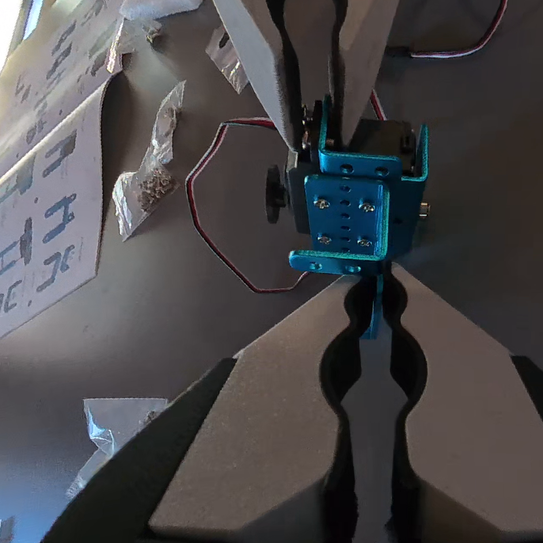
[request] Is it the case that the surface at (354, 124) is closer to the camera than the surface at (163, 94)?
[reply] yes
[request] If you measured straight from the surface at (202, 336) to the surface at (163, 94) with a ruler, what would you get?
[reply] about 0.218 m
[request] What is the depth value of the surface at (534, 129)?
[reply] about 0.152 m
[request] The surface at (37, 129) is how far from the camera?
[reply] about 0.564 m
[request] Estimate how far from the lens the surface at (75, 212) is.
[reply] about 0.413 m
